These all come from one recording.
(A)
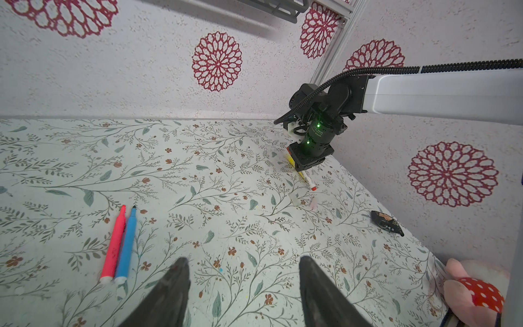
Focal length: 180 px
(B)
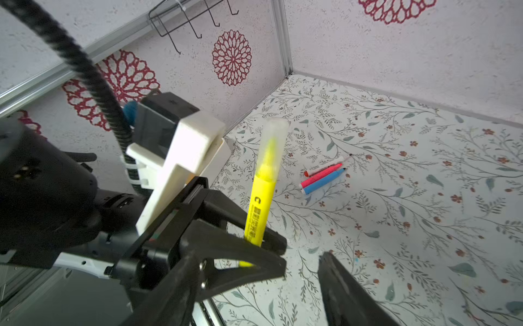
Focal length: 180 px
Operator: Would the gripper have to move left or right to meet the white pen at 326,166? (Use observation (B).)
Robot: right
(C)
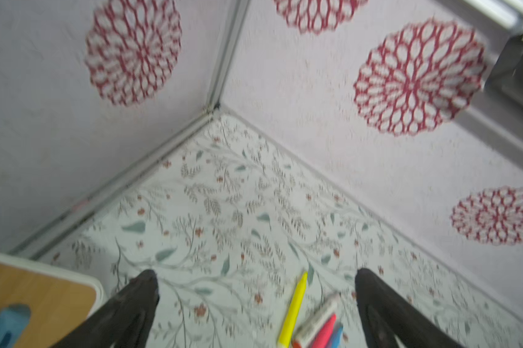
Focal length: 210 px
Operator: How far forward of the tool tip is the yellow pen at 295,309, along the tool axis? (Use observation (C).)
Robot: 5.3 inches
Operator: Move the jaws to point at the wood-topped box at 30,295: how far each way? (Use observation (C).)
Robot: 8.4 inches left and 4.1 inches down
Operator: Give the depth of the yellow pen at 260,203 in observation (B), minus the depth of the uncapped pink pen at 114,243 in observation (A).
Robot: -6.6 inches
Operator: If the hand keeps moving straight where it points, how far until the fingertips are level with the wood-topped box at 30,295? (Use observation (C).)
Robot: 2.4 inches
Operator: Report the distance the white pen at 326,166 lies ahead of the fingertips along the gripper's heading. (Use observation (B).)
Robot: 13.9 inches
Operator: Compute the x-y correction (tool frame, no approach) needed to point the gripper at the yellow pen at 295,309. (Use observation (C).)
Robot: 2.4 inches right and 10.1 inches down
